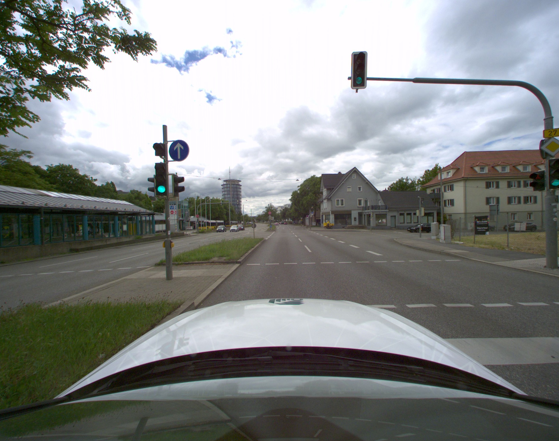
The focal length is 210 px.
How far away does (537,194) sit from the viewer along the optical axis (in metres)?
36.6

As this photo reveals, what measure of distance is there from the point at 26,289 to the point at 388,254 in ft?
40.9

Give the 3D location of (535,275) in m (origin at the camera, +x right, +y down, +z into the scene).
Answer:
(7.04, 1.50, 5.62)

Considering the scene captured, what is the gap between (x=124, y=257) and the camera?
11.3 meters

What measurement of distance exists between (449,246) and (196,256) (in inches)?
485

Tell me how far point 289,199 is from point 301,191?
4710 mm

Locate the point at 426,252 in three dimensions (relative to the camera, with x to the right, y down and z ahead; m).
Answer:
(7.24, 1.54, 10.13)

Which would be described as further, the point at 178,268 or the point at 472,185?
the point at 472,185

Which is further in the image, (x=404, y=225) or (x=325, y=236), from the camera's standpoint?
(x=404, y=225)

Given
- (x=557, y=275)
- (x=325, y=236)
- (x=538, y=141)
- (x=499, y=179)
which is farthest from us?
(x=499, y=179)

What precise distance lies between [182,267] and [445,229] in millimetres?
14681

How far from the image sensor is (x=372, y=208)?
37047 millimetres

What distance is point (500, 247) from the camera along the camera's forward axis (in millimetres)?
9646

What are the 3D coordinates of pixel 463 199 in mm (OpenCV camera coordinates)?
(33314, -3805, 37128)

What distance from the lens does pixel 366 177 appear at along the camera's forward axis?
40.7 m

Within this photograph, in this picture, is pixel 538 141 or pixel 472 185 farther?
pixel 472 185

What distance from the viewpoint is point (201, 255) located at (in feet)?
28.0

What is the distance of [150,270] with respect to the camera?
23.3ft

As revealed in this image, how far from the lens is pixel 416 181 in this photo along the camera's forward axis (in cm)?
4548

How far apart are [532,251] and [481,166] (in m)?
40.7

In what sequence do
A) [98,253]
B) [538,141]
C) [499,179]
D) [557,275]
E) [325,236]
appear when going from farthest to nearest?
[499,179] > [325,236] > [98,253] > [538,141] > [557,275]

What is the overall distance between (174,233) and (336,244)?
2668 centimetres

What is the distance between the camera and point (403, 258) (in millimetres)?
8600
